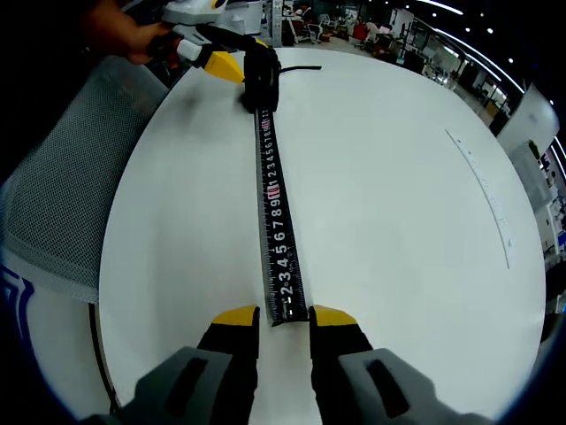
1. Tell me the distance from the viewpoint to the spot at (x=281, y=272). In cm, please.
Approximately 12 cm.
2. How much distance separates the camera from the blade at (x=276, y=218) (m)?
The depth is 0.14 m.
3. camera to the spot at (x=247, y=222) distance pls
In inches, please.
That's 6 in.
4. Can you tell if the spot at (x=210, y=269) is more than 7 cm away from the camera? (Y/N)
Y
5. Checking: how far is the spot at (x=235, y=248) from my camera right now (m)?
0.14 m from the camera.
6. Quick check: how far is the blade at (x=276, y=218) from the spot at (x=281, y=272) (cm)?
About 4 cm apart.
